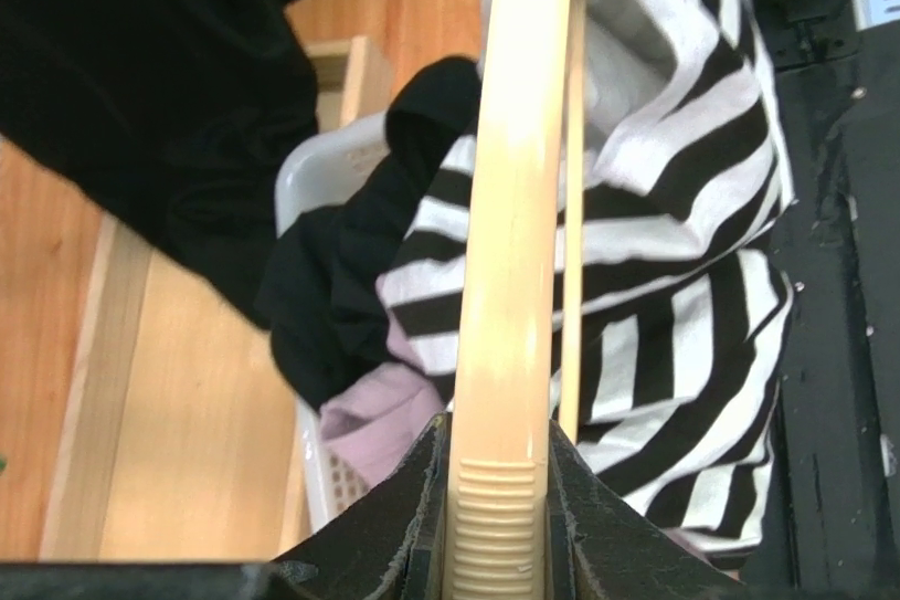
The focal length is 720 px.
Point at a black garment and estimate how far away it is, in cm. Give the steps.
Position in the image: (336, 251)
Endpoints: (300, 395), (411, 80)
Size in the image = √((411 − 300)² + (395 − 80)²) = 334 px
Physical size ≈ 21.4 cm
Depth = focal length × physical size / size in the image = 720 × 21.4 / 334 = 46.1 cm
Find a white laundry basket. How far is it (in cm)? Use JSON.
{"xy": [330, 162], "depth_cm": 51.5}
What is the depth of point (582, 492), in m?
0.104
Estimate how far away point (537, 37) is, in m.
0.132
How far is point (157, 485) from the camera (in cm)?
61.9
